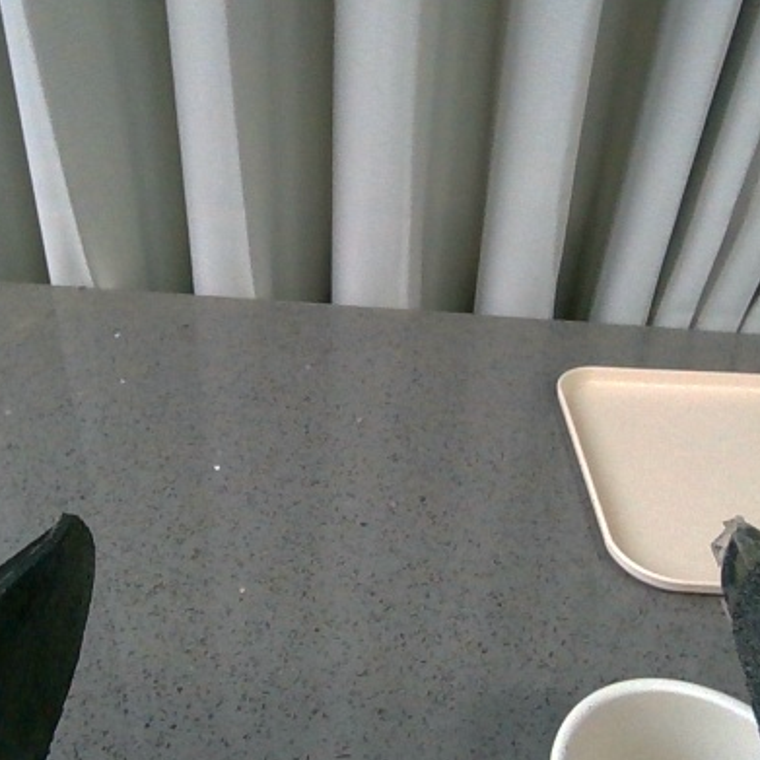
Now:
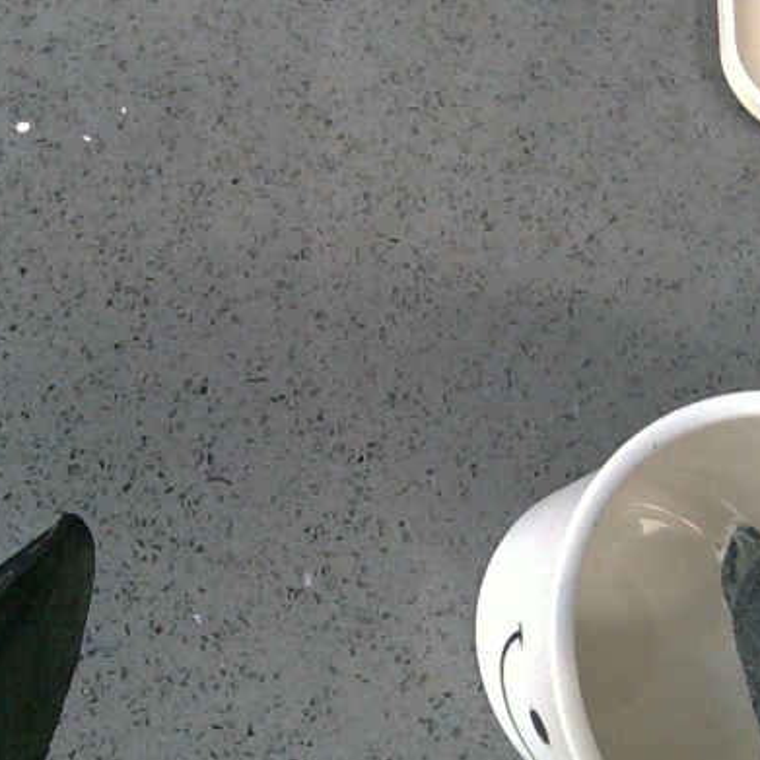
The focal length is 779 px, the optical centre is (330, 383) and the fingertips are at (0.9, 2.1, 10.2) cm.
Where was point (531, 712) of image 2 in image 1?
out of view
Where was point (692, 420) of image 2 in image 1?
[611, 697]
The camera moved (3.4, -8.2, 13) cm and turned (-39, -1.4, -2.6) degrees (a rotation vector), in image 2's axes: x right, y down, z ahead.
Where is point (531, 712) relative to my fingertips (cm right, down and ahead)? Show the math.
Same point in image 1: out of view, so can't triangulate
Depth by eye ≈ 15.1 cm
Right of the camera = (x - centre x) · depth / focal length = (531 - 330) · 15.1 / 779 = 3.9 cm
Down from the camera = (y - centre y) · depth / focal length = (712 - 383) · 15.1 / 779 = 6.4 cm
Offset = (right, down, depth) - fingertips = (3.9, 6.4, 15.1) - (0.9, 2.1, 10.2) = (3.0, 4.3, 4.9) cm
Would the fingertips close on that exact spot? no
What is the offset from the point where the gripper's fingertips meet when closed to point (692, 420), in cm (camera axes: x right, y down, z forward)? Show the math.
Same point in image 1: (611, 697)
Lens distortion: small
Without the rotation = (611, 697) rotated by (39, 1.4, 2.6) degrees = (621, 157)
Shift in y = 157 - 420 = -263 px
Pixels from centre = 157 - 383 = -226 px
Depth = (focal length · move down - pixels from centre · move ahead) / shift = (779 · (-8.2) - (-226) · 13) / (-263) = (-6387.8 - (-2938)) / (-263) = -3449.8 / (-263) = 13.1 cm
Right of the camera = (x - centre x) · depth / focal length = (692 - 330) · 13.1 / 779 = 6.1 cm
Down from the camera = (y - centre y) · depth / focal length = (420 - 383) · 13.1 / 779 = 0.6 cm
Offset = (right, down, depth) - fingertips = (6.1, 0.6, 13.1) - (0.9, 2.1, 10.2) = (5.2, -1.5, 2.9) cm
Would the fingertips close on that exact spot? no
